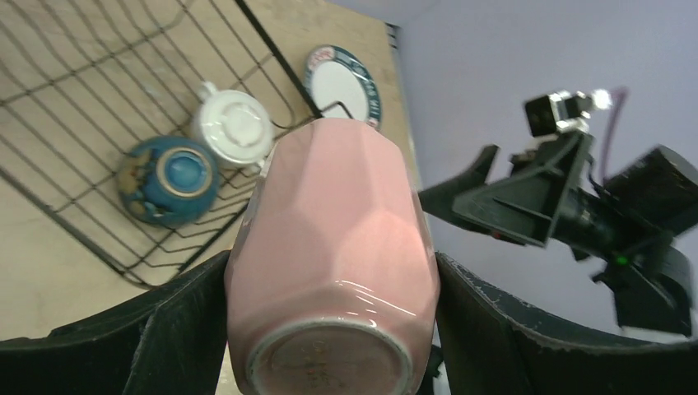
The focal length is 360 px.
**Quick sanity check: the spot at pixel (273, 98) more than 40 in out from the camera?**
no

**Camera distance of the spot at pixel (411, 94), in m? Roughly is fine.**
Somewhere near 0.95 m.

